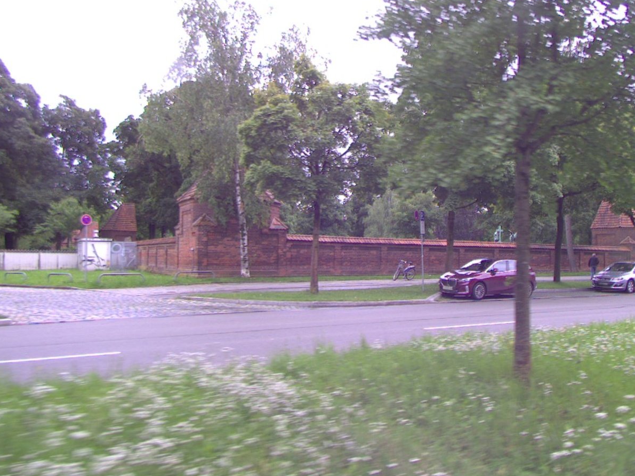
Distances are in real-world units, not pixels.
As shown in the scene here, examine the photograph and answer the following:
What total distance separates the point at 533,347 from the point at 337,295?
12724 millimetres

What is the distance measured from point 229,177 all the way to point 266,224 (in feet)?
10.4

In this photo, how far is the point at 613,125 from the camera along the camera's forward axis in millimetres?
4896

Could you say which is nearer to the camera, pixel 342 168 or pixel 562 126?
pixel 562 126

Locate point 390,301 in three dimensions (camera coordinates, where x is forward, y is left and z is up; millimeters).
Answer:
(17986, -2540, -2131)

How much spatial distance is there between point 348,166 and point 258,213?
659 centimetres

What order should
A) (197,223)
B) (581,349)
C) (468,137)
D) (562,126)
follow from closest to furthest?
(468,137), (562,126), (581,349), (197,223)

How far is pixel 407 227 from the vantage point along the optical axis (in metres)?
41.7

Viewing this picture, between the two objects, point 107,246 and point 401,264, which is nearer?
point 401,264

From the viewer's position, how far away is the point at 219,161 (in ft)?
76.2

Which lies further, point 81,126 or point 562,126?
point 81,126

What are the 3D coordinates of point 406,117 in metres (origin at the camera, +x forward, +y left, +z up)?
(5.20, -0.89, 1.16)

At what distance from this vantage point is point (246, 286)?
856 inches

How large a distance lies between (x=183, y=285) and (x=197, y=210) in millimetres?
5097

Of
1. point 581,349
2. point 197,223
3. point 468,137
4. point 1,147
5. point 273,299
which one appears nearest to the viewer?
point 468,137

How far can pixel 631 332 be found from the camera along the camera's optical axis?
732 cm

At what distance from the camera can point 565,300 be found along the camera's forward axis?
1831 cm

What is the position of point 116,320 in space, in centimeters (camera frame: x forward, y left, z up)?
(1312, 490, -195)

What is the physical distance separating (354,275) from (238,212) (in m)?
6.99

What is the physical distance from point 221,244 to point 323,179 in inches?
408

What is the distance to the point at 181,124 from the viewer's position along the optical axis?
80.0 ft

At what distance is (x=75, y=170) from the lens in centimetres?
5523

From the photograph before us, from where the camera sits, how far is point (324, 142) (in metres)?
16.3
